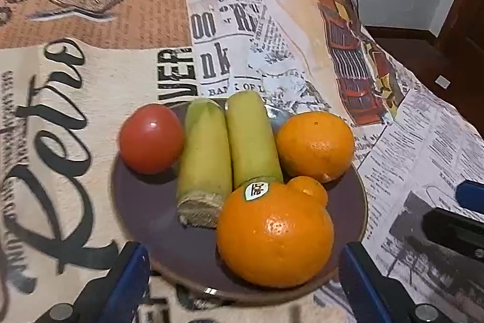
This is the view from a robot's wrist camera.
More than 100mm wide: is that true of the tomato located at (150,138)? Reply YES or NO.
NO
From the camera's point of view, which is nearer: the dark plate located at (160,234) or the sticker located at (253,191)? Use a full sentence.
The nearer to the camera, of the dark plate located at (160,234) and the sticker located at (253,191), is the sticker.
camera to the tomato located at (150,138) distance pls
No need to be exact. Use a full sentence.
From the lens, the tomato located at (150,138) is about 212mm away.
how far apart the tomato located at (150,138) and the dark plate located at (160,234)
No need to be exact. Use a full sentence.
From the tomato located at (150,138) to the dark plate located at (160,234) it is 64mm.
